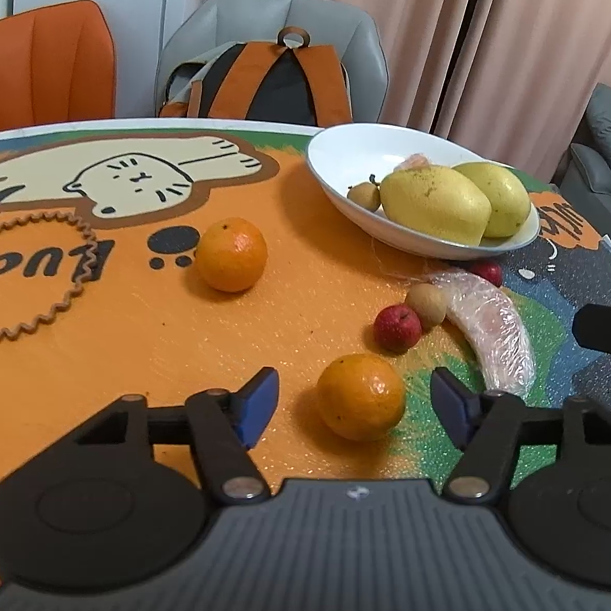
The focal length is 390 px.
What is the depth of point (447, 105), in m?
1.48
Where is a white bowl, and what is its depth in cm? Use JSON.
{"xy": [341, 156], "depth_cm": 33.0}
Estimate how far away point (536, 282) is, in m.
0.30
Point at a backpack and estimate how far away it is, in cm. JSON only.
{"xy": [266, 81], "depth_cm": 60.2}
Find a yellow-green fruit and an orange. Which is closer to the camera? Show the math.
Yellow-green fruit: at (433, 200), depth ≈ 24.1 cm
Orange: at (361, 394), depth ≈ 15.1 cm
Depths: 15.1 < 24.1
Closer to the camera: orange
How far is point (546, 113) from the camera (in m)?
1.58
